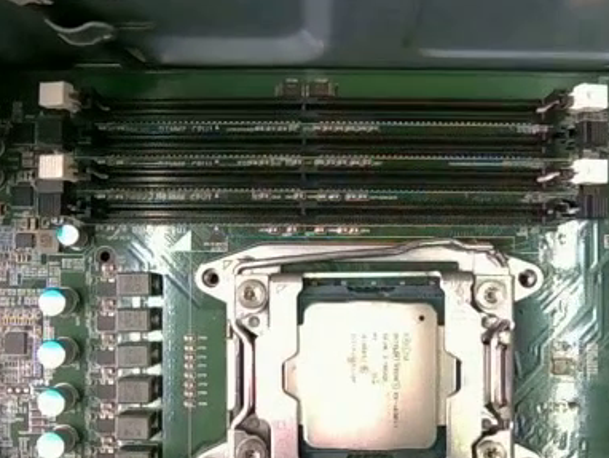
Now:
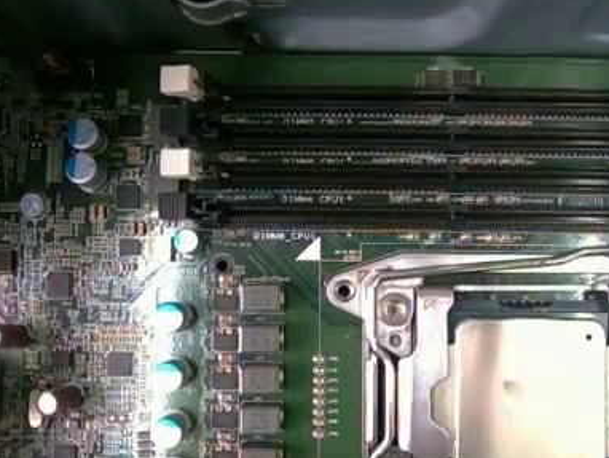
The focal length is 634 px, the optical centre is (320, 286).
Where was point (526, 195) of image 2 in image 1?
[374, 192]
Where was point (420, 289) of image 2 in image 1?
[273, 276]
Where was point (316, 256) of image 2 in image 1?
[187, 247]
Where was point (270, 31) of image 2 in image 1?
[146, 48]
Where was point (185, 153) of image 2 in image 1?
[60, 159]
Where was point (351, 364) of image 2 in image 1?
[218, 342]
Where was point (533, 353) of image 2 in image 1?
[372, 332]
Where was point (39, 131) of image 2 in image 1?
out of view
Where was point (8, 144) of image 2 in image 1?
out of view
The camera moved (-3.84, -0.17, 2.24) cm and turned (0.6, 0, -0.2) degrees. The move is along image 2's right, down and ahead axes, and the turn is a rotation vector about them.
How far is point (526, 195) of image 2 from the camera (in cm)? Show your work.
Match in image 1: (374, 192)
Lens distortion: small
With the camera's turn undone = (374, 192) rotated by (-0.6, 0, 0.2) degrees = (374, 199)
Shift in x = 374 - 526 = -152 px
Pixels from centre = 374 - 320 = 54 px
Depth = (focal length * move right - pixels from centre * move ahead) / shift = (634 * (-3.84) - 54 * 2.24) / (-152) = (-2434.56 - 120.96) / (-152) = -2555.52 / (-152) = 16.8 cm
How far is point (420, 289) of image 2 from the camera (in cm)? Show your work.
Match in image 1: (273, 276)
Lens distortion: small
With the camera's turn undone = (273, 276) rotated by (-0.6, 0, 0.2) degrees = (273, 282)
Shift in x = 273 - 420 = -147 px
Pixels from centre = 273 - 320 = -47 px
Depth = (focal length * move right - pixels from centre * move ahead) / shift = (634 * (-3.84) - (-47) * 2.24) / (-147) = (-2434.56 - (-105.28)) / (-147) = -2329.28 / (-147) = 15.8 cm
